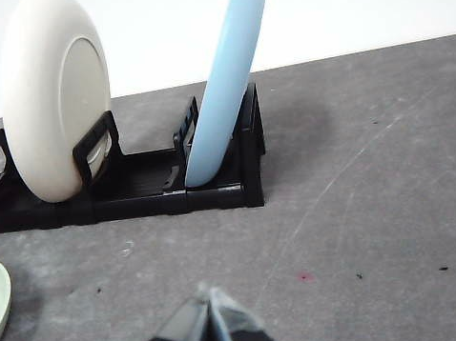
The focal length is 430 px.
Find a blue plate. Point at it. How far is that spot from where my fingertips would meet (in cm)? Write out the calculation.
Where the fingertips would meet: pixel (209, 297), depth ≈ 13.4 cm
Blue plate: pixel (226, 85), depth ≈ 30.8 cm
Forward = object depth - fingertip depth = 30.8 - 13.4 = 17.4 cm
Right of the fingertips ≈ 1.2 cm
Down from the fingertips ≈ -11.9 cm
Distance = √(forward² + right² + down²) = √(17.4² + 1.2² + (-11.9)²) = 21.1 cm
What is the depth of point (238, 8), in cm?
28.8
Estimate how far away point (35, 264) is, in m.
0.395
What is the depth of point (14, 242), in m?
0.437
